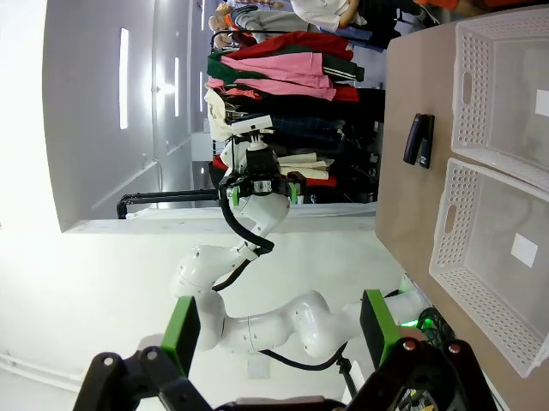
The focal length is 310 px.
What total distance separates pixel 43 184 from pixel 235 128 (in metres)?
1.932

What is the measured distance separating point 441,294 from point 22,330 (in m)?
3.266

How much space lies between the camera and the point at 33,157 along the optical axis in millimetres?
1681

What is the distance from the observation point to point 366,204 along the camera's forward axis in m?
2.506

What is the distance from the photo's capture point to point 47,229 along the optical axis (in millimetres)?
1823

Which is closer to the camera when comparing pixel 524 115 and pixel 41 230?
pixel 524 115

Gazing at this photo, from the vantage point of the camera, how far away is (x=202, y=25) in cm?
488.0

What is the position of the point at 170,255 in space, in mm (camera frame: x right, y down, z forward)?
(-657, 278, 1859)

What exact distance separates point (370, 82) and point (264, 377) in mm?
2395

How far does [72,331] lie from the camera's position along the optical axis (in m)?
2.042

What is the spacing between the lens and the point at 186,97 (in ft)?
15.971

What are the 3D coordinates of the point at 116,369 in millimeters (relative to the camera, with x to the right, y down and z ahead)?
(-52, 52, 84)

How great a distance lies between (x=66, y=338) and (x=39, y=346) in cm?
49.9

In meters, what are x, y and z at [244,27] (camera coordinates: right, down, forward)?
(-0.269, -1.617, 2.404)

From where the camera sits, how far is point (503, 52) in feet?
1.139

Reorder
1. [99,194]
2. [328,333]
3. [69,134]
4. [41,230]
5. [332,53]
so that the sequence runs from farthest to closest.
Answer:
1. [99,194]
2. [69,134]
3. [41,230]
4. [332,53]
5. [328,333]

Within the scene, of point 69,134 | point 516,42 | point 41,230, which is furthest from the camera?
point 69,134

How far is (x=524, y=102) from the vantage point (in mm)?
327

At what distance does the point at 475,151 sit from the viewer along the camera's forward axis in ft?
1.321

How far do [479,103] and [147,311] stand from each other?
2.165m

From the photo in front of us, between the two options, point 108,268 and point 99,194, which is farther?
point 99,194

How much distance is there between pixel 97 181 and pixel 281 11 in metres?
2.378

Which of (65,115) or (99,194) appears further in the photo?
(99,194)
